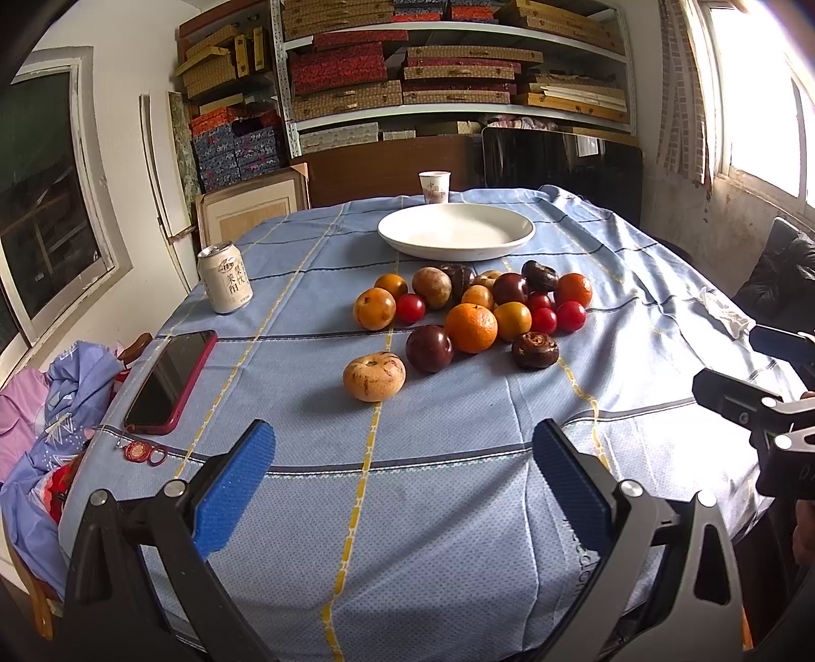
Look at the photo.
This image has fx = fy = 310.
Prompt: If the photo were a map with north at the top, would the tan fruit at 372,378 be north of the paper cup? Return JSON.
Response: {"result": "no"}

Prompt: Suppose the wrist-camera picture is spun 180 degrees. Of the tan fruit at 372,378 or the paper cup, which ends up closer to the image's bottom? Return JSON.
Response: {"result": "the paper cup"}

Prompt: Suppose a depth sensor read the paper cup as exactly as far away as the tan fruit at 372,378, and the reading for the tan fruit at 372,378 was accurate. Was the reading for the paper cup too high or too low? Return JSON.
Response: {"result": "too low"}

